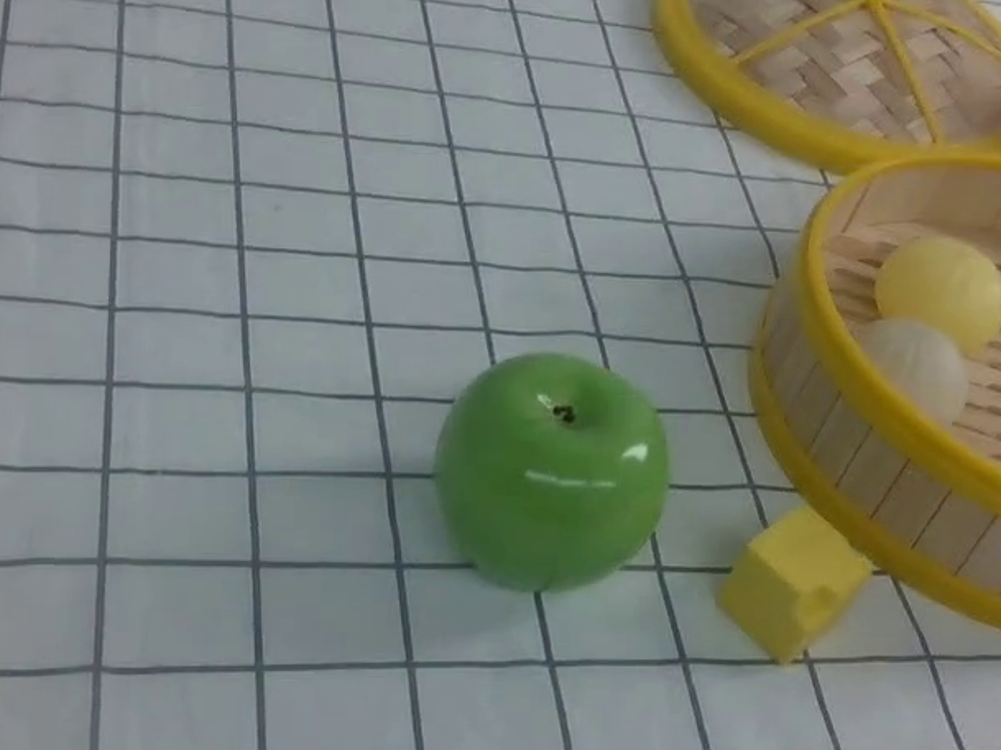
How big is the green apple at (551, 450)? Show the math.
Actual span ~ 7.9 cm
Endpoints: (551, 354), (551, 589)
Apparent span = 589 - 354 = 235 px
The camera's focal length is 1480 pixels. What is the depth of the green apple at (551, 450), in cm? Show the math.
Distance = focal length * actual span / apparent span = 1480 * 7.9 / 235 = 49.8 cm
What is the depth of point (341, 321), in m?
0.584
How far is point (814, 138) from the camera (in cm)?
73.5
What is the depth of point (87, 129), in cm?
62.3
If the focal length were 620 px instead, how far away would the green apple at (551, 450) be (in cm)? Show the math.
Distance = focal length * actual span / apparent span = 620 * 7.9 / 235 = 20.8 cm
